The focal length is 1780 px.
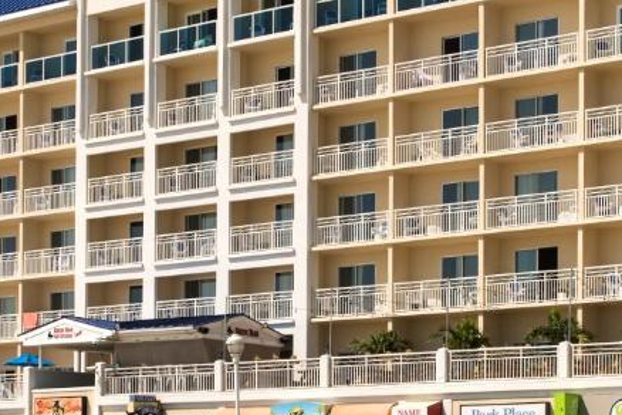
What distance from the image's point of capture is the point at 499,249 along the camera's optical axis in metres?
53.6

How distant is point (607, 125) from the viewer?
167ft

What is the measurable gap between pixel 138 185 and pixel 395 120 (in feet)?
34.1

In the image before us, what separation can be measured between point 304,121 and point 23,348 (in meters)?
13.6

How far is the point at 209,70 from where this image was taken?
200 ft

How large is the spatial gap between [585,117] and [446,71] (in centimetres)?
523

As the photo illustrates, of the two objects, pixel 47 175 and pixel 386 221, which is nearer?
pixel 386 221

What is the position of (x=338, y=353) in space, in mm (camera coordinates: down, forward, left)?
(4618, 56472, -877)

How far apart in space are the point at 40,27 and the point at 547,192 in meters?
22.5

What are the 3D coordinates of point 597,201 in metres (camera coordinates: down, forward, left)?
(-0.18, 51.12, -8.16)

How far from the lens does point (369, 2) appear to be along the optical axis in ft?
185

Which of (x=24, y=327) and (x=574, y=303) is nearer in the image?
(x=574, y=303)

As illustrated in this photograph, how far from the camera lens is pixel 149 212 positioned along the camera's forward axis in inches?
2368

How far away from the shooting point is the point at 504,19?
5396 centimetres

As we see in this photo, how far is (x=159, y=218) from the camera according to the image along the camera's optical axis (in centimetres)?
6036

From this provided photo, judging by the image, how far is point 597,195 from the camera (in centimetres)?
5112

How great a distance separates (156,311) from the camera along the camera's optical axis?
196 ft

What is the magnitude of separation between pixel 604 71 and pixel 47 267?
22370 millimetres

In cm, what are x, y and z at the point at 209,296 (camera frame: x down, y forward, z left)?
(296, 5922, 339)

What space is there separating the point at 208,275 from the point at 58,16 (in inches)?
478
